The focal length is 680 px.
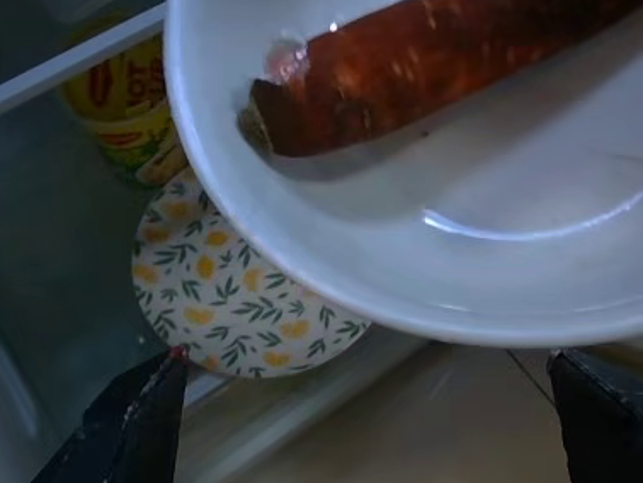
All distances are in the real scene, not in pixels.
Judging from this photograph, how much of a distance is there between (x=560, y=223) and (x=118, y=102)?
23.3 centimetres

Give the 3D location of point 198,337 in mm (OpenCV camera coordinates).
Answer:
(-63, 49, 343)

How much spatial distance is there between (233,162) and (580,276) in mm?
77

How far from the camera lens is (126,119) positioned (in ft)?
1.06

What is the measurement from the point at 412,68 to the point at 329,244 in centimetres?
4.1

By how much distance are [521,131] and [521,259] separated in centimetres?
3.6

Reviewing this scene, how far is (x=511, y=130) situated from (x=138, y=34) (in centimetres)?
13.6

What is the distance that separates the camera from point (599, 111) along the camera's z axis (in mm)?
169

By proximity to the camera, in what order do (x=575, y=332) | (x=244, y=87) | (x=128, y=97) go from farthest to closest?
(x=128, y=97), (x=244, y=87), (x=575, y=332)

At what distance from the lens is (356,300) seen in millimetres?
129

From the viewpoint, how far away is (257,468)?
1.827 feet

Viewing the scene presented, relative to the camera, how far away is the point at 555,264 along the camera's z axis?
5.92 inches

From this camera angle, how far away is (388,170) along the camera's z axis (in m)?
0.17

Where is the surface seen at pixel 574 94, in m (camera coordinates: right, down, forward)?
(0.062, -0.036, 0.171)

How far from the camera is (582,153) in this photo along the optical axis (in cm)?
16.7

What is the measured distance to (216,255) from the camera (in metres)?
0.36

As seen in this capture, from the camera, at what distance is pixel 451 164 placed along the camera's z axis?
17.2 centimetres

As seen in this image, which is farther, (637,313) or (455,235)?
(455,235)

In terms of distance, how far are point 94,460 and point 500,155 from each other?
12.8cm

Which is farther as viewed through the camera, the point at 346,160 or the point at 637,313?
the point at 346,160

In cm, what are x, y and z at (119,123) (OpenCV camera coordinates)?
(-9.4, -5.5, 32.2)

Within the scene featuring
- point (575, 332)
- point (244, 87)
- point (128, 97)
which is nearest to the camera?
point (575, 332)

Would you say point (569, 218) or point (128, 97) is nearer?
point (569, 218)
